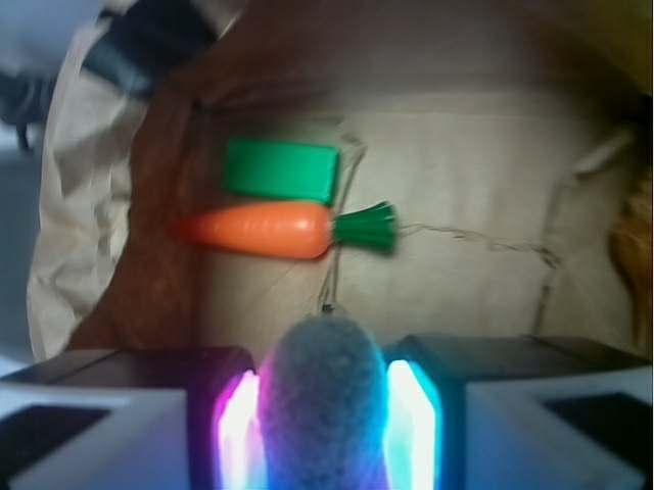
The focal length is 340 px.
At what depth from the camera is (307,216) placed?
6.46 inches

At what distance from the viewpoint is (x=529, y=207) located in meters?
0.163

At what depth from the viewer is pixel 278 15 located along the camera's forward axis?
0.141m

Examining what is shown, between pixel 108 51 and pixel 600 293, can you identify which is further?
pixel 600 293

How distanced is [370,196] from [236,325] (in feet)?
0.345

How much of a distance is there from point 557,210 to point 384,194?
0.281ft

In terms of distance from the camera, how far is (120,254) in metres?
0.106

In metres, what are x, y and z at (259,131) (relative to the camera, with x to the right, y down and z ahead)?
(-0.030, -0.068, 0.192)

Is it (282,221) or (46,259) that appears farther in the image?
(282,221)

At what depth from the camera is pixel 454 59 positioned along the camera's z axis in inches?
6.43

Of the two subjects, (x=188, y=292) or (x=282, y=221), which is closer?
(x=282, y=221)

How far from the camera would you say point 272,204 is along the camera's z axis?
0.172 m

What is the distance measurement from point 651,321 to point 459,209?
106mm

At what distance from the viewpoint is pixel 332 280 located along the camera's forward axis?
0.182 m

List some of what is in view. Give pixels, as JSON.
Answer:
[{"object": "animal", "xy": [325, 409]}]

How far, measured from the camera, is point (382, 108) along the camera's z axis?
180mm

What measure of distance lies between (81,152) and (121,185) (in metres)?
0.015

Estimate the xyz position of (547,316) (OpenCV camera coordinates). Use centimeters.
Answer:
(11.7, 3.3, 16.0)
